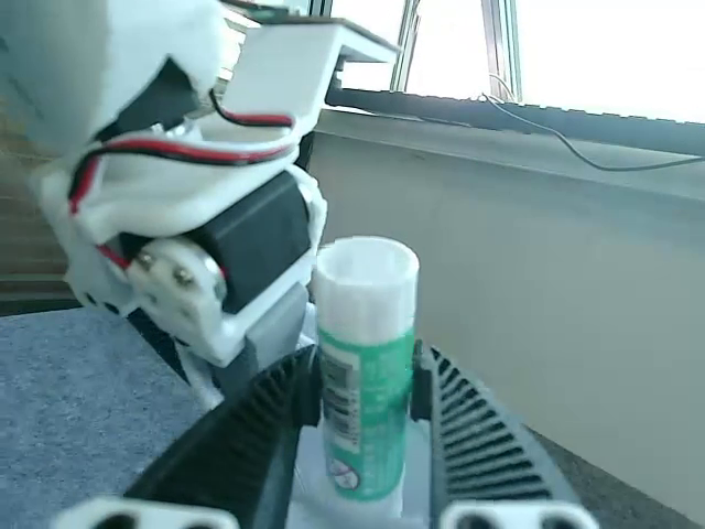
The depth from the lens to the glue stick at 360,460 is 12.1cm.
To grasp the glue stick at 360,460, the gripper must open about 2.1cm.
